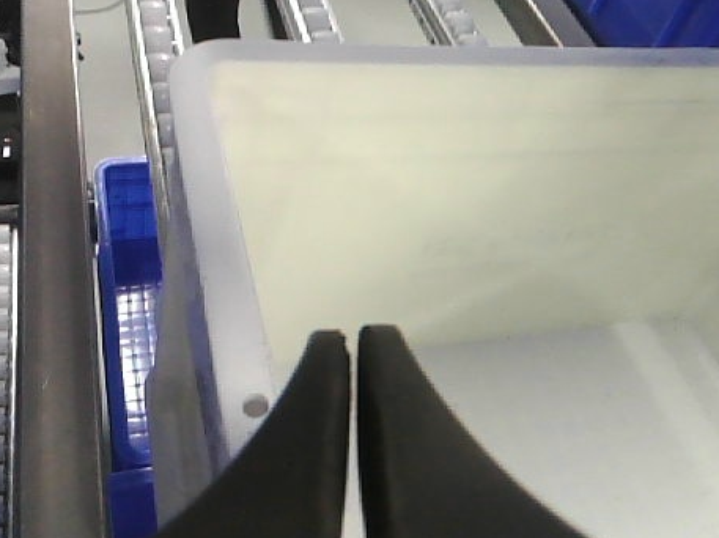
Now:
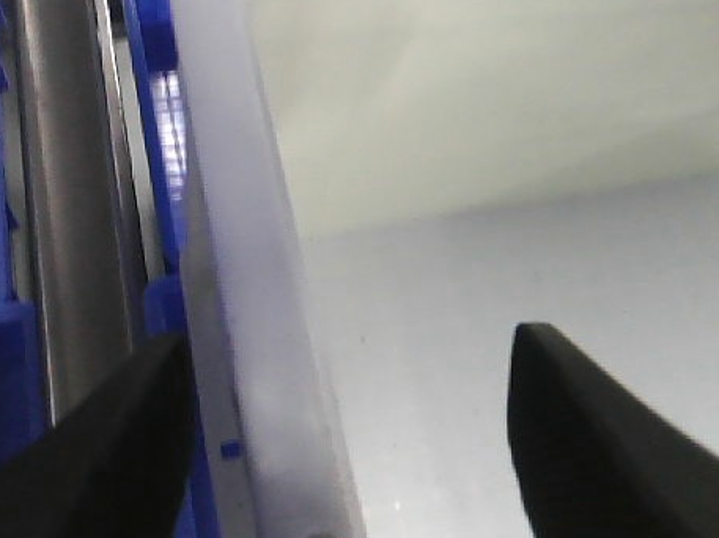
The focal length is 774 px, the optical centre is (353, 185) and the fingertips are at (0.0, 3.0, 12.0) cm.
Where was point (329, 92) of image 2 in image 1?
[276, 210]
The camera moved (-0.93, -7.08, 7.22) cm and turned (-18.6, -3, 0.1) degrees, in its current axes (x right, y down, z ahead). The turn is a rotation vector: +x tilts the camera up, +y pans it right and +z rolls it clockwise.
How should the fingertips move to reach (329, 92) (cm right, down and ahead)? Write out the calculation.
Same point in image 1: (276, 210)
Lens distortion: small
Without the rotation = (276, 210) rotated by (18.6, 3, -0.1) degrees = (314, -47)
Disparity in y = -47 − 92 = -139 px
Pixels from centre = -47 − 185 = -232 px
Depth = (focal length × move down − pixels from centre × move ahead) / disparity = (774 × (-7.08) − (-232) × 7.22) / (-139) = (-5479.92 − (-1675.04)) / (-139) = -3804.88 / (-139) = 27.4 cm
Right of the camera = (x − centre x) × depth / focal length = (329 − 353) × 27.4 / 774 = -0.8 cm
Down from the camera = (y − centre y) × depth / focal length = (92 − 185) × 27.4 / 774 = -3.3 cm
Offset = (right, down, depth) − fingertips = (-0.8, -3.3, 27.4) − (0.0, 3.0, 12.0) = (-0.8, -6.3, 15.4) cm
Would closing now pinch that exact spot? no
